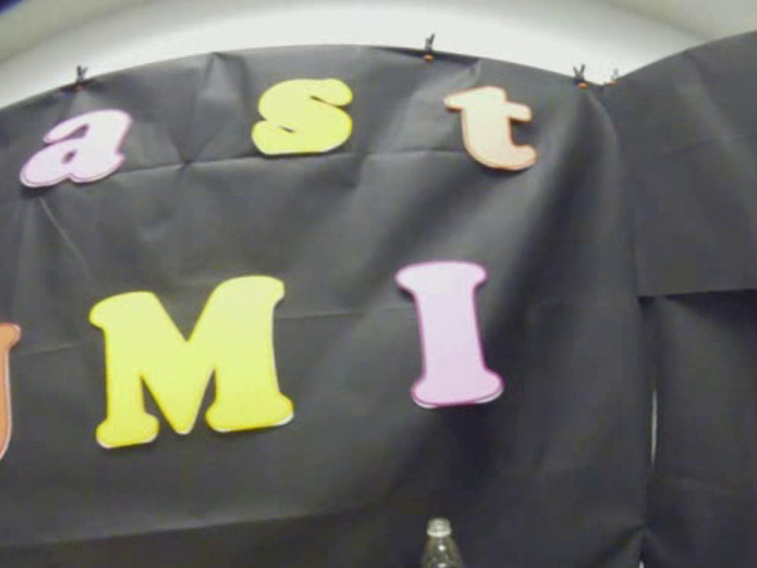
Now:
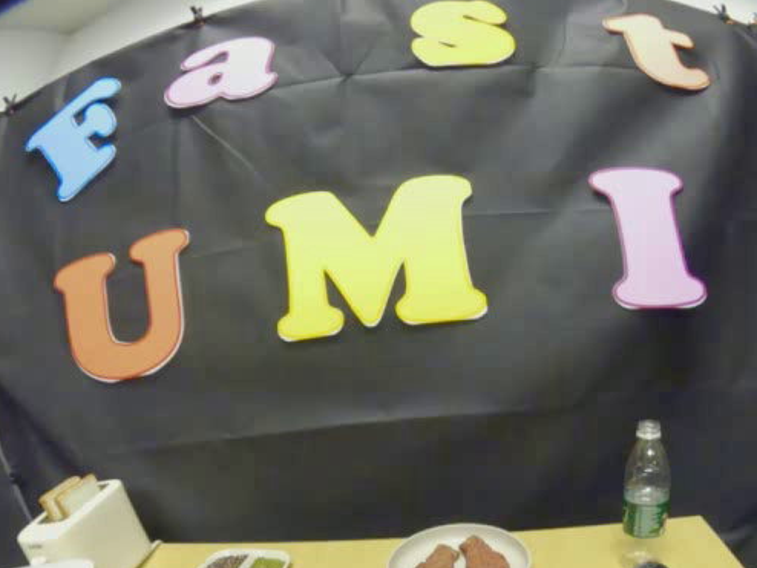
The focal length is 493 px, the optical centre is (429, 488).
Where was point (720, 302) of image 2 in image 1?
[520, 391]
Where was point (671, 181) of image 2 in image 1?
[477, 273]
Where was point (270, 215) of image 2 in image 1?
[94, 314]
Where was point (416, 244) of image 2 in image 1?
[227, 349]
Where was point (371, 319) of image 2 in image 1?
[183, 426]
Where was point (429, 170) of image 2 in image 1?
[246, 270]
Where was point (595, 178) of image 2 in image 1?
[402, 275]
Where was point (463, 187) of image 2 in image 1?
[276, 289]
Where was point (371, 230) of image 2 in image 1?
[186, 334]
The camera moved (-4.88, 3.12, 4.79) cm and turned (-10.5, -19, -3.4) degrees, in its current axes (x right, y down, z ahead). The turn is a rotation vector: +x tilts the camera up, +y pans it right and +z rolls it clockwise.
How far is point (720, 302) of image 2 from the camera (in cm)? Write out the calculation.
In image 1: (520, 391)
Lens distortion: too large to triangulate
Depth: about 71.0 cm
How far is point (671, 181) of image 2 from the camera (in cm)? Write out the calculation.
In image 1: (477, 273)
Lens distortion: too large to triangulate
Depth: about 63.8 cm
